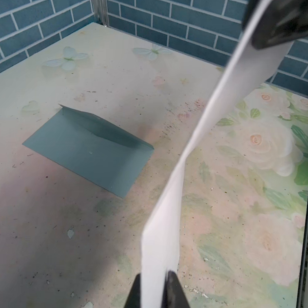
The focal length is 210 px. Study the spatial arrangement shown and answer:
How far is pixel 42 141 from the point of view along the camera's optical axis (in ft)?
1.292

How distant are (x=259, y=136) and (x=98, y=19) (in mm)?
664

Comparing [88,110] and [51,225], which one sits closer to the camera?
[51,225]

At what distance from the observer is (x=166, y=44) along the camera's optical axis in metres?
0.708

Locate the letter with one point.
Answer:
(164, 215)

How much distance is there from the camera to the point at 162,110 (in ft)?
1.527

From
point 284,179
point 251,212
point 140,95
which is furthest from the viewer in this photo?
point 140,95

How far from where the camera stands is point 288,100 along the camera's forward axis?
1.692 feet

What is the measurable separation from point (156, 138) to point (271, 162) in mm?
228

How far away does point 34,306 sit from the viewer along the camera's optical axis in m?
0.242

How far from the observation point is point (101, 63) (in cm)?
56.2

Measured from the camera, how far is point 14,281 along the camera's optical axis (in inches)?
10.11

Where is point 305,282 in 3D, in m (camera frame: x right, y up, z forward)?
(0.210, -0.166, 0.278)

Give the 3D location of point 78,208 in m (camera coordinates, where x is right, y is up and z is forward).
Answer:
(-0.118, -0.080, 0.319)

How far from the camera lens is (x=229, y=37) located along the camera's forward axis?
0.590 meters

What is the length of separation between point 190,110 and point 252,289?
1.092 feet

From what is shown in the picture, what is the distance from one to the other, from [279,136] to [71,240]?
44.0cm

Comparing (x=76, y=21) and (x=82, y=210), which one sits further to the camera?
(x=76, y=21)
